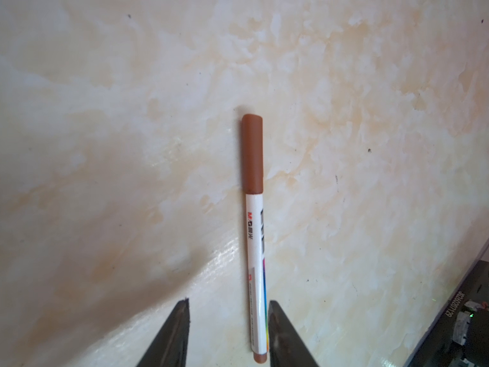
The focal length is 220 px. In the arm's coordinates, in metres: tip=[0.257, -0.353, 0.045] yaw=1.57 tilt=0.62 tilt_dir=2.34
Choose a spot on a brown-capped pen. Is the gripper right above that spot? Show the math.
Brown-capped pen: pixel (255, 232)
Where the gripper would land: (204, 279)
Offset right in the image ≈ 0.030 m
Offset up in the image ≈ 0.024 m
Image right, in the arm's axes = (cos(yaw), sin(yaw)) = (cos(1.57), sin(1.57)) = (0.001, 1.000)
Image up, in the arm's axes = (-sin(yaw), cos(yaw)) = (-1.000, 0.001)
Move = offset right × image right + offset up × image up = 0.030 × (0.001, 1.000) + 0.024 × (-1.000, 0.001) = (-0.024, 0.030) m
Goal = tip + move = (0.257, -0.353) + (-0.024, 0.030) = (0.233, -0.323) m
Length of the move = √((-0.024)² + 0.030²) = 0.038 m
Lined up (within 0.02 m)? 0.038 ≥ 0.02, so no
